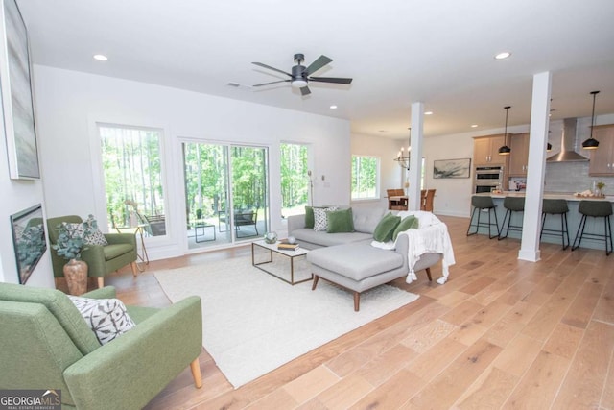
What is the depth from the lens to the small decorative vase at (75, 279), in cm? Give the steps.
Opposite edges: (75, 259), (75, 295)
Actual span across the line of sight ≈ 38.8 cm
Span in pixels = 295 − 259 = 36 px
Focal length ≈ 270 px
Distance from the camera = focal length × actual span / span in pixels = 270 × 38.8 / 36 = 291.0 cm
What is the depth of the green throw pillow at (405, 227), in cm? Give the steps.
Opposite edges: (392, 234), (418, 220)
Actual span across the line of sight ≈ 34.0 cm
Span in pixels = √((418 − 392)² + (234 − 220)²) = 30 px
Distance from the camera = focal length × actual span / span in pixels = 270 × 34.0 / 30 = 306.0 cm
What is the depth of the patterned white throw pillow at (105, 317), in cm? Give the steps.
Opposite edges: (70, 295), (104, 344)
Actual span across the line of sight ≈ 27.2 cm
Span in pixels = √((104 − 70)² + (344 − 295)²) = 60 px
Distance from the camera = focal length × actual span / span in pixels = 270 × 27.2 / 60 = 122.4 cm
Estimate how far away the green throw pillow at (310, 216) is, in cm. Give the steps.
Opposite edges: (309, 206), (309, 228)
Actual span across the line of sight ≈ 37.4 cm
Span in pixels = 228 − 206 = 22 px
Distance from the camera = focal length × actual span / span in pixels = 270 × 37.4 / 22 = 459.0 cm
